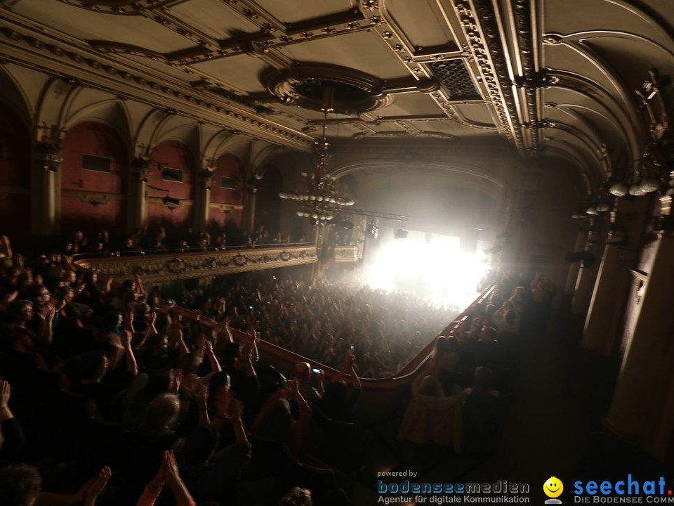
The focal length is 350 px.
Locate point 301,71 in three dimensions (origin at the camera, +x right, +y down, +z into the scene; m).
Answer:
(-0.69, -3.48, 6.66)

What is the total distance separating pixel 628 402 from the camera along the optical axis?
388cm

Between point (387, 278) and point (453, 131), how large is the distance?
11.5 metres

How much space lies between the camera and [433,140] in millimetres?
12885

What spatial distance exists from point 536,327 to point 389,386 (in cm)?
593

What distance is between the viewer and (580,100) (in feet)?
21.1

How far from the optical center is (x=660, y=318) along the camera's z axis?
3705 mm

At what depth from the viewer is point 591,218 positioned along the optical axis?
30.0 ft

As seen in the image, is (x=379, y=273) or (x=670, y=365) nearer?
(x=670, y=365)

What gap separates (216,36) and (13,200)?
24.6ft

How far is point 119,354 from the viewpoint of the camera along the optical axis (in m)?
2.88

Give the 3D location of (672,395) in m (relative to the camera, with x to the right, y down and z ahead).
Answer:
(3.35, 1.42, 3.59)

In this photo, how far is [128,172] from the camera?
11.6 meters

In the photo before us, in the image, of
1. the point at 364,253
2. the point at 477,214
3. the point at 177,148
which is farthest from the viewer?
the point at 364,253

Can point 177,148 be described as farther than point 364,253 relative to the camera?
No

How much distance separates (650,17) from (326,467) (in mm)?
5054

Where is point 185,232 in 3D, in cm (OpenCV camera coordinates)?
(-573, -75, 1298)

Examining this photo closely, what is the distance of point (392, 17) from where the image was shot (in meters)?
4.72

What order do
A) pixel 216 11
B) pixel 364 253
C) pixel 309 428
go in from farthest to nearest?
pixel 364 253
pixel 216 11
pixel 309 428

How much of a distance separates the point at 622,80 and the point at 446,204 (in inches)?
486

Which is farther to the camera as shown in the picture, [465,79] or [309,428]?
[465,79]

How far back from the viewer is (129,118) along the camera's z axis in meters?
10.7

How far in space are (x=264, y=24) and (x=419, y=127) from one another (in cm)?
706
